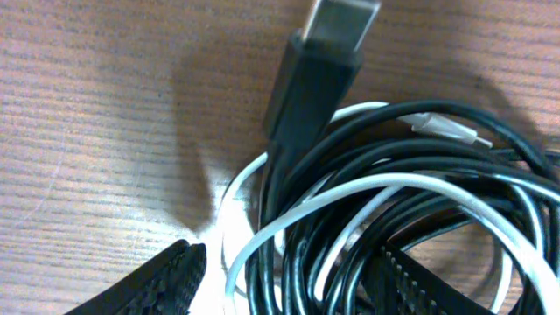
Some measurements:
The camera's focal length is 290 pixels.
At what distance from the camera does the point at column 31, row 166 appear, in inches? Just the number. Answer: 3.8
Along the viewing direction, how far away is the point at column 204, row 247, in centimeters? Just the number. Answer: 10.7
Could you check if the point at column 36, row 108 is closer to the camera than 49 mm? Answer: No.
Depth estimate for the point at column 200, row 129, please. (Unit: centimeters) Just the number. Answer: 9.5
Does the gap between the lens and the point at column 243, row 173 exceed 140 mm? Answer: No.
